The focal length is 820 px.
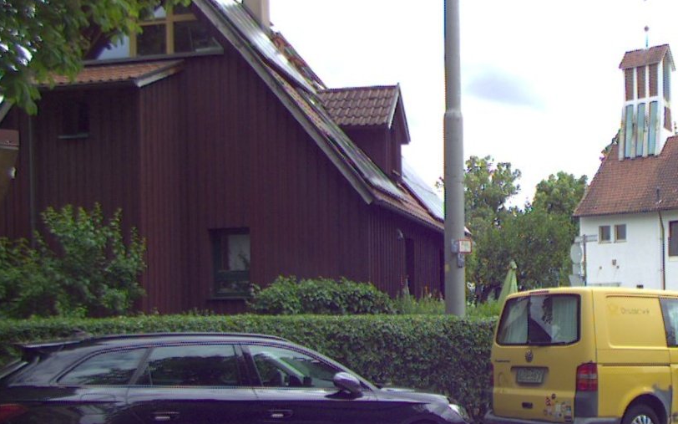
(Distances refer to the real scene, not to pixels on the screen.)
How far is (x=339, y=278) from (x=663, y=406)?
7782mm

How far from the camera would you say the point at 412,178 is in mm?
22876

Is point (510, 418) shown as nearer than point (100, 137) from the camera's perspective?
Yes

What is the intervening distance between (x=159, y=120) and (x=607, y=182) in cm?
4403

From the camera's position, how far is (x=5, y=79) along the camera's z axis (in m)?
8.23

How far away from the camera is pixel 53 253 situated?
15906 mm

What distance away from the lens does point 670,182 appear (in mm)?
51773

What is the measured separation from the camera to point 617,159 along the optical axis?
189ft

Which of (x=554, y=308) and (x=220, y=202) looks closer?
(x=554, y=308)

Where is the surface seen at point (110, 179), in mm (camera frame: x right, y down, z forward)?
(-4178, -529, 16507)

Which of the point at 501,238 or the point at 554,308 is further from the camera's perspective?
the point at 501,238

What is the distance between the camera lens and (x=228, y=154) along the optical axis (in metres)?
17.3

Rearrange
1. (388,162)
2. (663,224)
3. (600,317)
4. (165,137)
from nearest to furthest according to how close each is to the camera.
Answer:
1. (600,317)
2. (165,137)
3. (388,162)
4. (663,224)

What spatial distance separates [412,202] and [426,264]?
1.86 meters

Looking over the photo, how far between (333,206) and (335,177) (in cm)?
54

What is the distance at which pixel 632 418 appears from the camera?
28.1 ft

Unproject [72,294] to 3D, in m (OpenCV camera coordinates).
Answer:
(-4.59, 1.44, 15.26)

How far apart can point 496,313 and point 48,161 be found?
10520 mm

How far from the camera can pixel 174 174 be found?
17.6 m

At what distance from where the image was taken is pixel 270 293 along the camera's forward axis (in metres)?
14.8

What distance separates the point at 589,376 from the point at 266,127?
10.2 metres

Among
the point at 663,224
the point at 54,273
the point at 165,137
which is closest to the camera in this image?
the point at 54,273

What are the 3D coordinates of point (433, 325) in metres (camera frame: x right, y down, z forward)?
(1.23, 1.40, 10.53)
